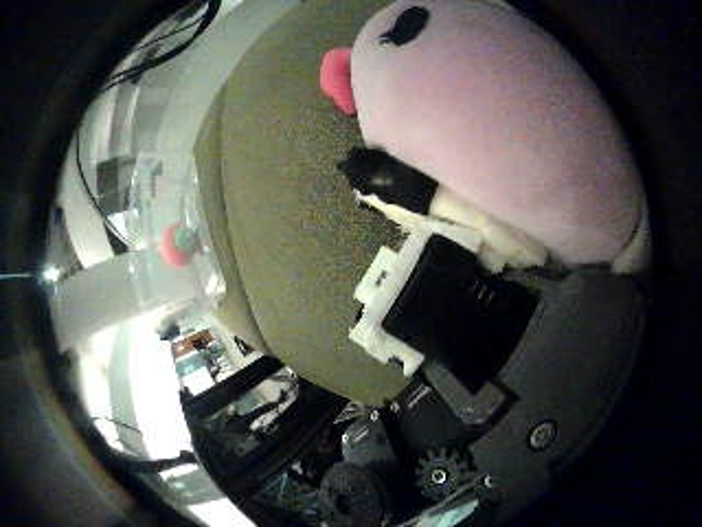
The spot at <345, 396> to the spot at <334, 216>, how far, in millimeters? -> 226 mm.
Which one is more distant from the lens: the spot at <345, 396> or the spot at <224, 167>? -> The spot at <224, 167>.
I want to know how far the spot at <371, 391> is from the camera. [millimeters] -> 149 mm.
